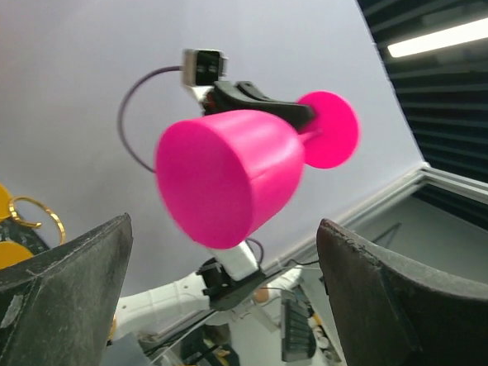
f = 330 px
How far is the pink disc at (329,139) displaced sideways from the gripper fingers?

0.097 m to the right

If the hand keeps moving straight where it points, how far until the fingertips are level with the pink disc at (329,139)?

0.144 m

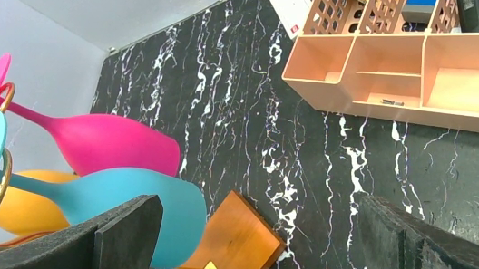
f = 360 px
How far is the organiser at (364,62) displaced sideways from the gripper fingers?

0.117 m to the right

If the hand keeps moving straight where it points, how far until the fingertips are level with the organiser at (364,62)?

0.272 m

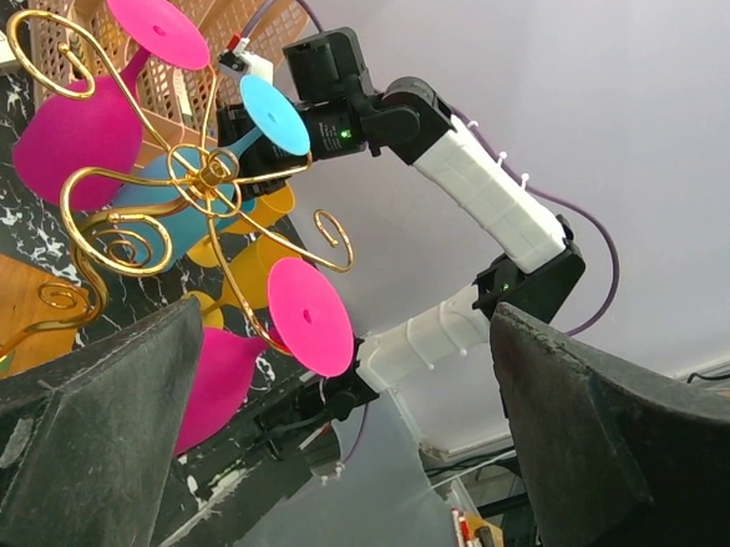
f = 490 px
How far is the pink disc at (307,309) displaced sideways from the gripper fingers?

0.024 m to the left

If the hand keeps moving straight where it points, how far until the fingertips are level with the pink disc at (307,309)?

0.078 m

